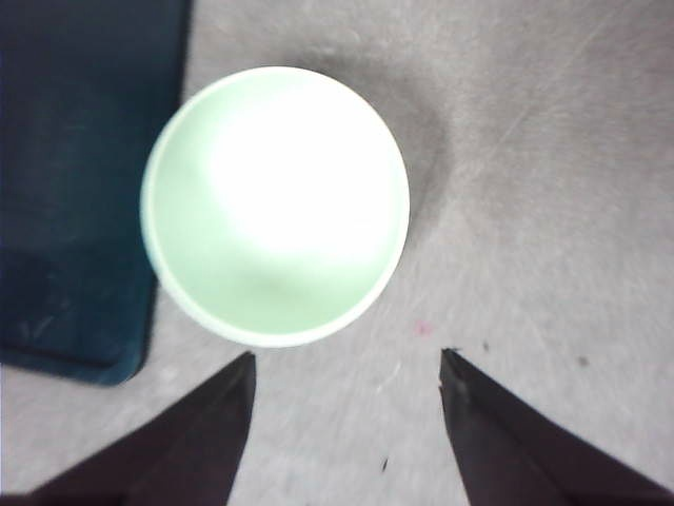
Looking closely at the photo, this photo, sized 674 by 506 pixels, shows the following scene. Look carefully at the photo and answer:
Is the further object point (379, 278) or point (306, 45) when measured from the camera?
point (306, 45)

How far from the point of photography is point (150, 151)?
299 mm

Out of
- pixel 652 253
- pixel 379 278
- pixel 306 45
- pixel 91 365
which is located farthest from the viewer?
pixel 91 365

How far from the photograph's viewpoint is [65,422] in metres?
0.320

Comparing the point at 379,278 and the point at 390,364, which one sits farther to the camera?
the point at 390,364

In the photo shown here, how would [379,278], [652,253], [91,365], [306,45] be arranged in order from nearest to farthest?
[379,278]
[652,253]
[306,45]
[91,365]

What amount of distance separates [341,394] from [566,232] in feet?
0.531

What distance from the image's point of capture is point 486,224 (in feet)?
0.902

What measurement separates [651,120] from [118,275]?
1.072ft

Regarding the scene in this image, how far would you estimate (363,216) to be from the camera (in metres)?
0.285

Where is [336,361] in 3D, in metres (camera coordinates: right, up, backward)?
(-0.006, -0.067, -0.292)

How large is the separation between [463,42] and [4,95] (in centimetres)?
29.3

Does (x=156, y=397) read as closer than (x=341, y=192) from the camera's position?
No

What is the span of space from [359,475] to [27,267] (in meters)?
0.253

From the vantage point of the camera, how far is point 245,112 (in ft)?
0.860

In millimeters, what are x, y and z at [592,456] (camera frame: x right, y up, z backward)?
(39, -32, -75)

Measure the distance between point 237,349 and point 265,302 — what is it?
0.048m

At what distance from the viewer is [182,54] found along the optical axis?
0.295 m

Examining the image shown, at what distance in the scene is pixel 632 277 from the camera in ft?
0.868

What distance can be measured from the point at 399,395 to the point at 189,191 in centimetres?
17.1

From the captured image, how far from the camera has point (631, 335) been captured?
266 mm

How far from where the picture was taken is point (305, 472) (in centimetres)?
29.8

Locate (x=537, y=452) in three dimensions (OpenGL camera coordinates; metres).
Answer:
(0.031, -0.032, -0.077)
